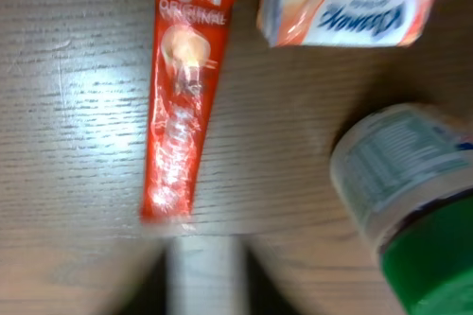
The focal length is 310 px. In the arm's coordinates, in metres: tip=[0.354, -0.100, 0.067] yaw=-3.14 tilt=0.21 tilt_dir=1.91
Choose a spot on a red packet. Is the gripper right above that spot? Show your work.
Red packet: at (194, 3)
Spot straight below the gripper: (191, 134)
Offset right in the image ~ 0.002 m
Offset up in the image ~ 0.060 m
Image right, in the arm's axes = (cos(yaw), sin(yaw)) = (cos(-3.14), sin(-3.14)) = (-1.000, -0.002)
Image up, in the arm's axes = (-sin(yaw), cos(yaw)) = (0.002, -1.000)
Move = offset right * image right + offset up * image up = 0.002 * (-1.000, -0.002) + 0.060 * (0.002, -1.000) = (-0.002, -0.060) m
New position = tip + move = (0.354, -0.100) + (-0.002, -0.060) = (0.352, -0.160) m
Distance to move = sqrt((-0.002)**2 + (-0.060)**2) = 0.060 m
Lined up (within 0.02 m)? 0.060 >= 0.02, so no
